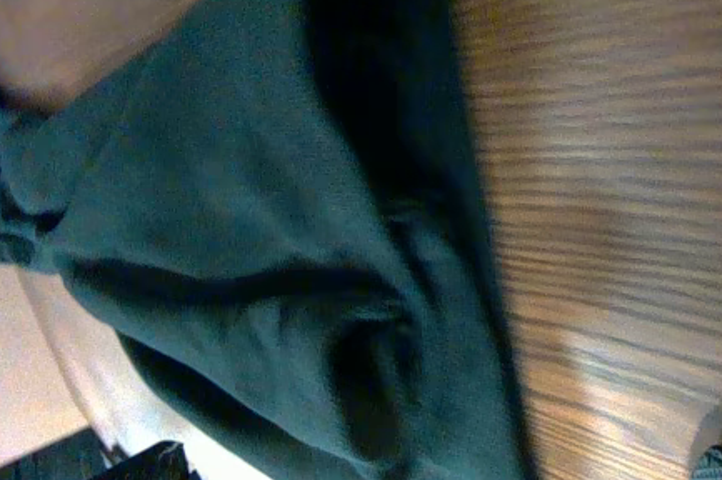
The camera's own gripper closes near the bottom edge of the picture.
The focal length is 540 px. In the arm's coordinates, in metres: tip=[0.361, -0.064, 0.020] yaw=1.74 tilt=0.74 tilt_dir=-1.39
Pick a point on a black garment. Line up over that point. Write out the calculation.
Black garment: pixel (339, 210)
Spot straight below the gripper: (551, 384)
Gap right in the picture ≈ -0.055 m
Gap up in the picture ≈ 0.030 m
Picture right, in the arm's axes = (cos(yaw), sin(yaw)) = (cos(1.74), sin(1.74)) = (-0.168, 0.986)
Picture up, in the arm's axes = (-sin(yaw), cos(yaw)) = (-0.986, -0.168)
Move = gap right · picture right + gap up · picture up = -0.055 · (-0.168, 0.986) + 0.030 · (-0.986, -0.168) = (-0.020, -0.059) m
New position = tip + move = (0.361, -0.064) + (-0.020, -0.059) = (0.341, -0.123) m
Distance to move = √((-0.020)² + (-0.059)²) = 0.062 m
Already lined up (within 0.02 m)? 0.062 ≥ 0.02, so no
